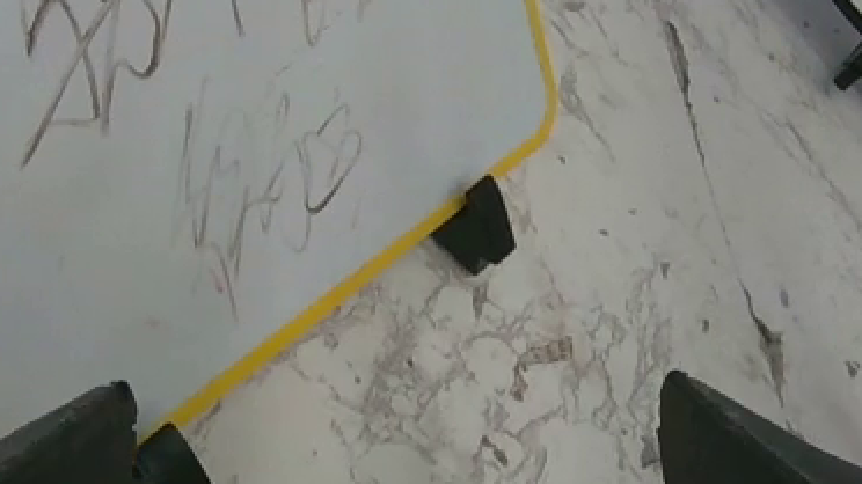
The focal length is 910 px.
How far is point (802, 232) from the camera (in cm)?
45.1
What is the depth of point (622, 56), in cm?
45.5
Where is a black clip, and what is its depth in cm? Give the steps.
Location: (476, 235)
Edge pixels: (462, 208), (508, 254)
Span in pixels = sqrt((508 - 462)^2 + (254 - 208)^2) = 65 px
Actual span ≈ 2.4 cm
Depth = focal length * actual span / span in pixels = 910 * 2.4 / 65 = 33.6 cm
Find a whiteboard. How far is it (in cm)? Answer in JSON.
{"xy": [79, 49], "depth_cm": 22.2}
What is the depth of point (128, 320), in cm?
23.7
